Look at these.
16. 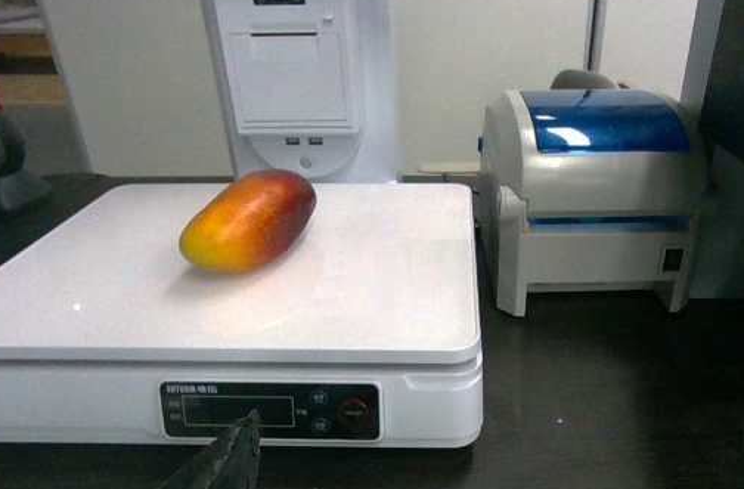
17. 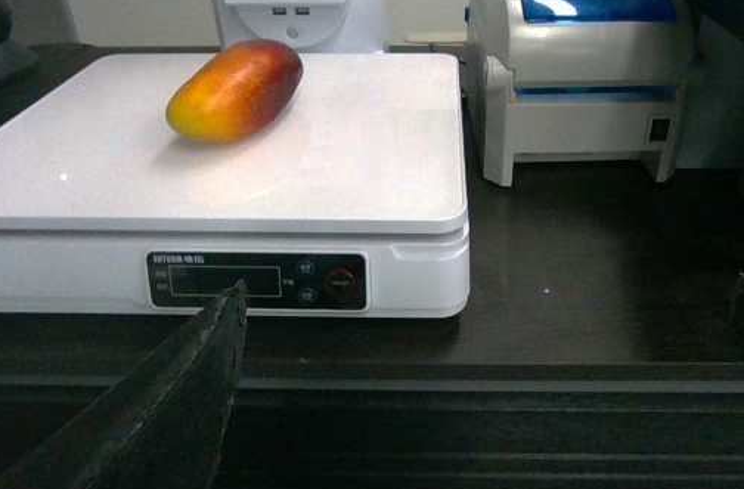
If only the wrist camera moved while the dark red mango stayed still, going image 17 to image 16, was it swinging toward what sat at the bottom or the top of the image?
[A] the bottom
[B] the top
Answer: B
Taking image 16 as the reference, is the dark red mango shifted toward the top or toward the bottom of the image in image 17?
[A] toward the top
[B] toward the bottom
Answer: A
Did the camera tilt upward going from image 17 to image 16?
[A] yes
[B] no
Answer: A
